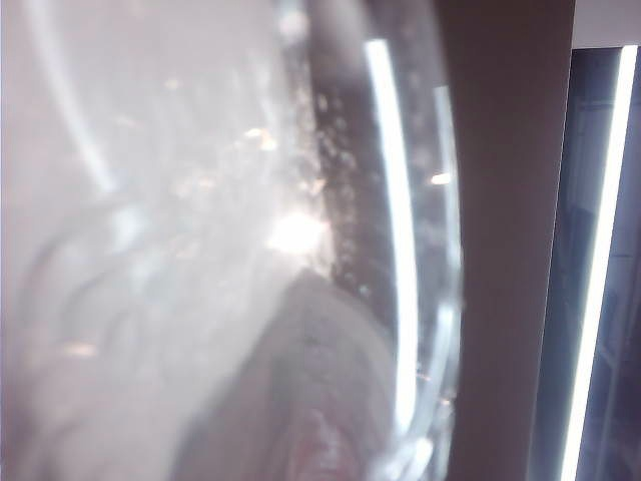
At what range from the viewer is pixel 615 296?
244.8 cm

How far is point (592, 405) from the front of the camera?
2711 mm

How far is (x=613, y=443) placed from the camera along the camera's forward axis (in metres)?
2.70

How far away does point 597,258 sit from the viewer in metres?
2.39

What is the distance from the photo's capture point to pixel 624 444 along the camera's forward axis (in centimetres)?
266.7
